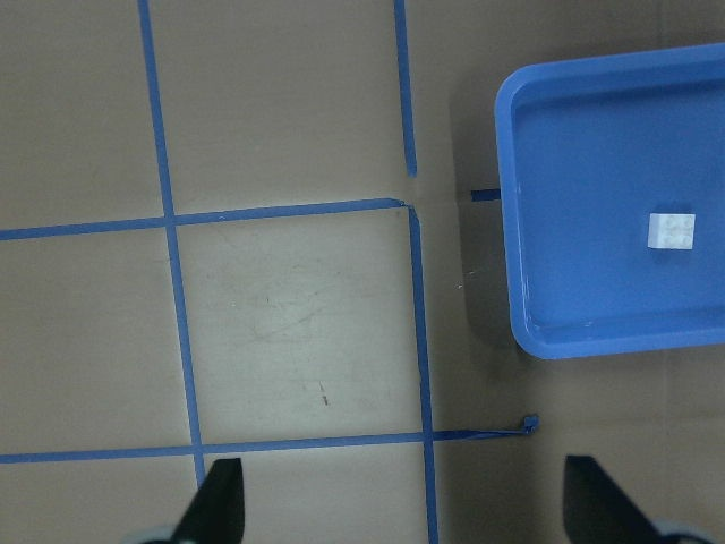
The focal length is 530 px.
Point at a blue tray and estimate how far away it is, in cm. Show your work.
Pixel: (613, 141)
Edges: (608, 57), (630, 351)
Size in pixels = √((630 - 608)² + (351 - 57)²) = 295 px
True size ≈ 26.6 cm
Distance = focal length × true size / size in pixels = 530 × 26.6 / 295 = 47.8 cm
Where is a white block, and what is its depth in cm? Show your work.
Pixel: (671, 229)
Edges: (671, 249), (672, 215)
Size in pixels = √((672 - 671)² + (249 - 215)²) = 34 px
True size ≈ 3.1 cm
Distance = focal length × true size / size in pixels = 530 × 3.1 / 34 = 48.3 cm
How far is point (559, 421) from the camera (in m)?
0.53
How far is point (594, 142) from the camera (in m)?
0.49
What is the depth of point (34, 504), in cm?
56.3
